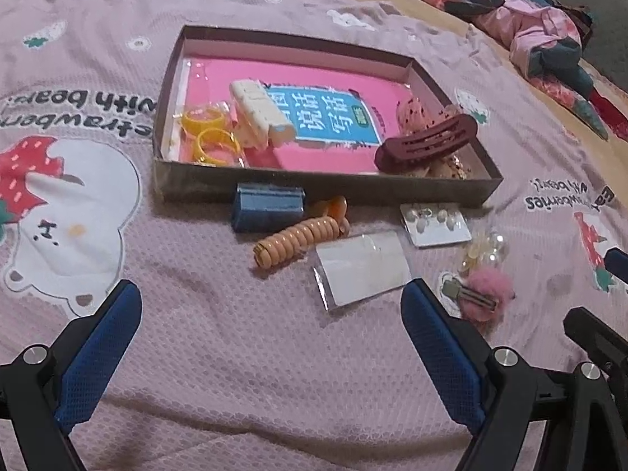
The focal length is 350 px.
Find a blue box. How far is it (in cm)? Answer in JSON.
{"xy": [266, 206], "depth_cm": 21.4}
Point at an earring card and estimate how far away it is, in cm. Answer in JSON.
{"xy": [435, 223], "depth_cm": 26.1}
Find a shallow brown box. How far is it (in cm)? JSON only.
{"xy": [325, 187], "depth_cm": 23.8}
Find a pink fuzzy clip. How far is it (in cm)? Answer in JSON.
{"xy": [486, 288], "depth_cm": 19.3}
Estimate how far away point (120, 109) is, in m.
0.289
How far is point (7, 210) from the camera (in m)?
0.190
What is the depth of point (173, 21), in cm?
42.1
